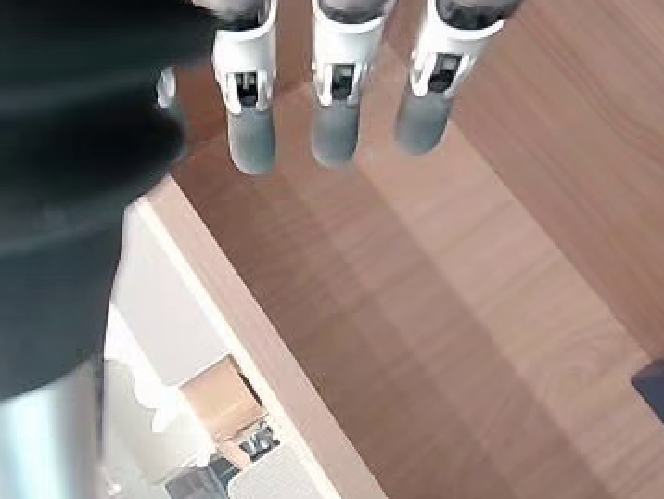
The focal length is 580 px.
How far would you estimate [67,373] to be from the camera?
0.065m

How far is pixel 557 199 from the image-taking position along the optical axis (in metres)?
0.463

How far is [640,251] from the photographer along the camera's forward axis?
0.426 meters

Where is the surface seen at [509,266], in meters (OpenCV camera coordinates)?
(0.129, 0.015, 0.471)

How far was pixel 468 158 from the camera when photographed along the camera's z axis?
0.492 meters

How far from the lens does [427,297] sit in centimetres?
44.9

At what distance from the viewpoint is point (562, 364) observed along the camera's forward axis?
1.481 ft

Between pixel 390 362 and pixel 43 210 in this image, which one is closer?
pixel 43 210

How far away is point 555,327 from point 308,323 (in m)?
0.181

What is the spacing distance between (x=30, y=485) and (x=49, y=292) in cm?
2.7

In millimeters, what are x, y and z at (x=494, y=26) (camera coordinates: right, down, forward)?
(31, -43, 129)

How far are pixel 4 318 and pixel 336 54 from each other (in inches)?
4.57

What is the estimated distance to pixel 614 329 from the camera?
46.8 centimetres

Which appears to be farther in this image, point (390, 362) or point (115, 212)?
point (390, 362)

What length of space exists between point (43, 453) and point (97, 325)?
0.017m

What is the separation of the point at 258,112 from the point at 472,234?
325mm

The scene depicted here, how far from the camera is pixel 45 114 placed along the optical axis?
2.06 inches

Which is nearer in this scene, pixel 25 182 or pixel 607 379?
pixel 25 182

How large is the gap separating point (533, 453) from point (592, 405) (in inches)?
2.25

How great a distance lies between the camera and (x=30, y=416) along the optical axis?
62 mm

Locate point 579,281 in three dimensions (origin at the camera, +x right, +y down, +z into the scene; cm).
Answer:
(18.0, 2.6, 47.7)
